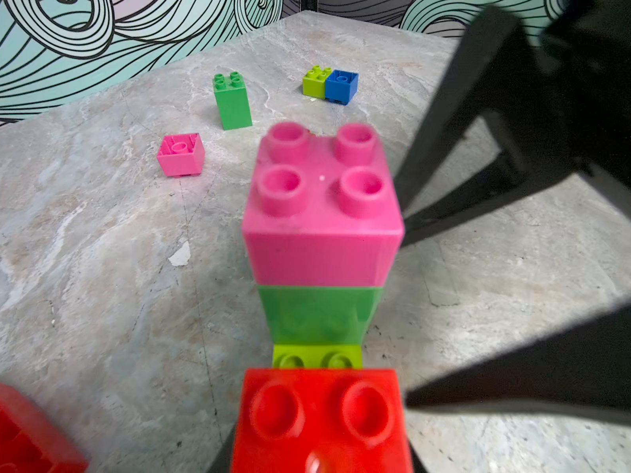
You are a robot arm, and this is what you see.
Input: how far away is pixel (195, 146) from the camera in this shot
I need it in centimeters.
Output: Approx. 23.7cm
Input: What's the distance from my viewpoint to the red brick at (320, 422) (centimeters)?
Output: Approx. 4.9cm
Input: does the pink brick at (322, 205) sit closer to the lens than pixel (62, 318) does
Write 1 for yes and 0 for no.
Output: 1
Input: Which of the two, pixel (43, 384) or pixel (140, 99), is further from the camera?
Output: Pixel (140, 99)
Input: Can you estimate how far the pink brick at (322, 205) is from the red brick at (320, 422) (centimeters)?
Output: Approx. 3.8cm
